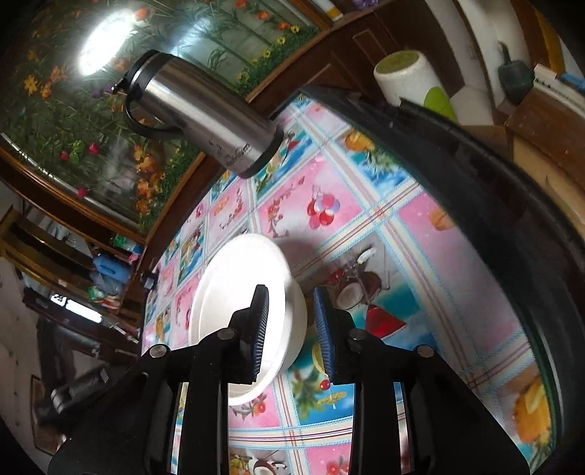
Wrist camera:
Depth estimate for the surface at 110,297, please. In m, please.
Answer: I'd say 1.567 m.
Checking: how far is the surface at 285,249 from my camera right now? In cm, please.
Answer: It's roughly 24.8 cm from the lens.
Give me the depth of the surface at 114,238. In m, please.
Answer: I'd say 1.272 m.
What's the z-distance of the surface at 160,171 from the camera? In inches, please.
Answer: The depth is 45.8 in.
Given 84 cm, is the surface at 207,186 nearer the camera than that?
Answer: Yes.
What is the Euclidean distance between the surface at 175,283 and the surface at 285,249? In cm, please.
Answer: ~36.3 cm
